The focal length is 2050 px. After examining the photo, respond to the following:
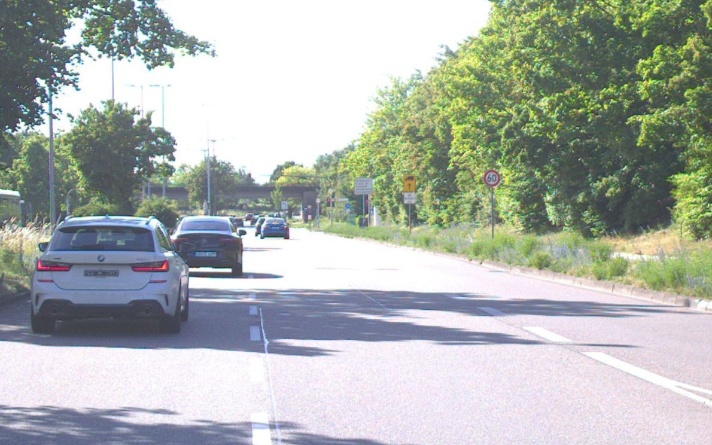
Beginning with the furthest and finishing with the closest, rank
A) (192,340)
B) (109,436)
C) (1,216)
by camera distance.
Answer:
(1,216), (192,340), (109,436)

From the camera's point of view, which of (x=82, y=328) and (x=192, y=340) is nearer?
(x=192, y=340)

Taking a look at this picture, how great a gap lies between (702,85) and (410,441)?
34.5 metres

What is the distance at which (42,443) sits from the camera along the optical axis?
13345mm

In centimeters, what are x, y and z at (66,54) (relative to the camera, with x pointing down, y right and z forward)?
(-278, -484, 3440)

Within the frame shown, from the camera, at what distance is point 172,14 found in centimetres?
4498

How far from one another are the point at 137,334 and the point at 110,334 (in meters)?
0.34

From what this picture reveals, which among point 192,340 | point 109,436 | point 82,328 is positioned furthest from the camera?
point 82,328

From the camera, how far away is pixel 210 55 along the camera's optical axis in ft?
155

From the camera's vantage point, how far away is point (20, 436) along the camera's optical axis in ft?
45.1

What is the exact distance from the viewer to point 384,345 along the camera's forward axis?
23182 millimetres

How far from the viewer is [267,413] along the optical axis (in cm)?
1523

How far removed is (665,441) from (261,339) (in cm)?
1079

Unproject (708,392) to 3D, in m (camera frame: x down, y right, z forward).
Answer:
(1.45, 3.02, 17.49)

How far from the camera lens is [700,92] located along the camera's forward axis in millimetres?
46906

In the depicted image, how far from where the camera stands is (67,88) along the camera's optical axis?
35.2 meters

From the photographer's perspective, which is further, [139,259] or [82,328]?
[82,328]

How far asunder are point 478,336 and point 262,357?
197 inches

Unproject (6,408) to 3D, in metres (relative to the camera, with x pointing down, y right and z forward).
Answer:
(1.40, -2.66, 15.68)

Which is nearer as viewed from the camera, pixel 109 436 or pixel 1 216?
pixel 109 436

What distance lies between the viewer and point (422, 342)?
24.1 metres

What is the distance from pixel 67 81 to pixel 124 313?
1185 centimetres

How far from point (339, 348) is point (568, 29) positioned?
1237 inches
